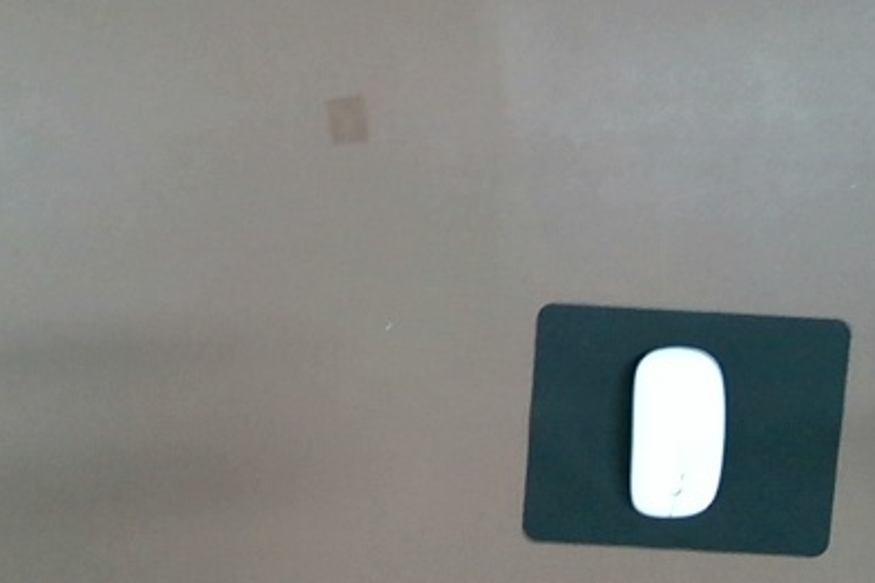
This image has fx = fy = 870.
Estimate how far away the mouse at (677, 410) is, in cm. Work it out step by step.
Actual size ≈ 11.2 cm
Edges: (677, 347), (677, 517)
Apparent size = 517 - 347 = 170 px
Distance from the camera = focal length * actual size / apparent size = 870 * 11.2 / 170 = 57.3 cm
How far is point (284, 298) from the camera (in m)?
0.573
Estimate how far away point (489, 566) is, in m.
0.588
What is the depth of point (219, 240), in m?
0.571
